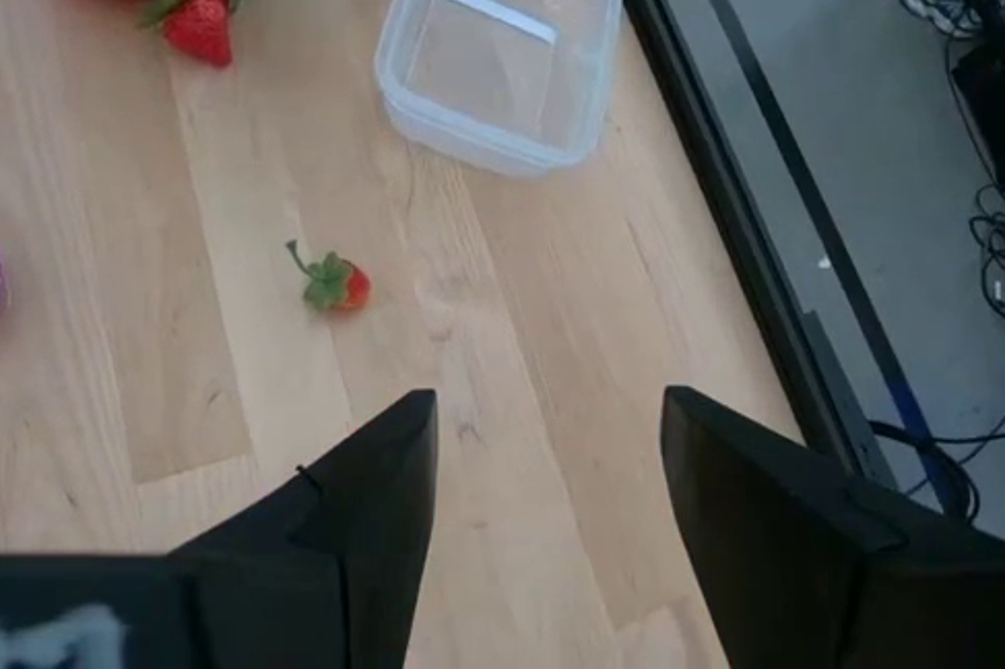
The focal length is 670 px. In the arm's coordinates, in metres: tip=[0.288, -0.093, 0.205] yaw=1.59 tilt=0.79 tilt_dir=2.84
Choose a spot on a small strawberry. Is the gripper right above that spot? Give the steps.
Small strawberry: at (341, 283)
Spot straight below the gripper: (364, 514)
Offset right in the image ~ -0.020 m
Offset up in the image ~ 0.102 m
Image right, in the arm's axes = (cos(yaw), sin(yaw)) = (cos(1.59), sin(1.59)) = (-0.019, 1.000)
Image up, in the arm's axes = (-sin(yaw), cos(yaw)) = (-1.000, -0.019)
Move = offset right * image right + offset up * image up = -0.020 * (-0.019, 1.000) + 0.102 * (-1.000, -0.019) = (-0.102, -0.022) m
Target = tip + move = (0.288, -0.093) + (-0.102, -0.022) = (0.186, -0.115) m
Distance to move = sqrt((-0.102)**2 + (-0.022)**2) = 0.104 m
Lined up (within 0.02 m)? 0.104 >= 0.02, so no
